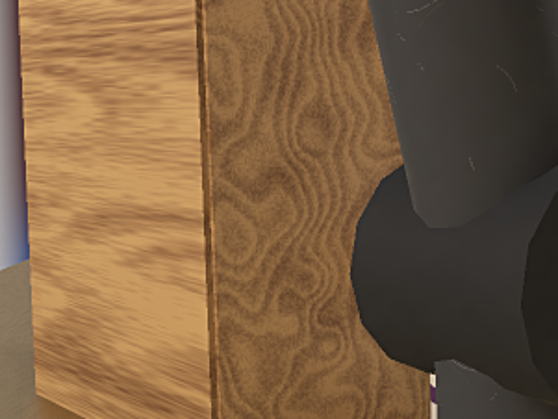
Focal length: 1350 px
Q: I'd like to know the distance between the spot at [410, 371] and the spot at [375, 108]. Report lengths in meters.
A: 0.133
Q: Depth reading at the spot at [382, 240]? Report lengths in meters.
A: 0.433
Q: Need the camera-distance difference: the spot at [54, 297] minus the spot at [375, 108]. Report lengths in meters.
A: 0.124
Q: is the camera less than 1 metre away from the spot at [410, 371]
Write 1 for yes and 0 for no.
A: 1
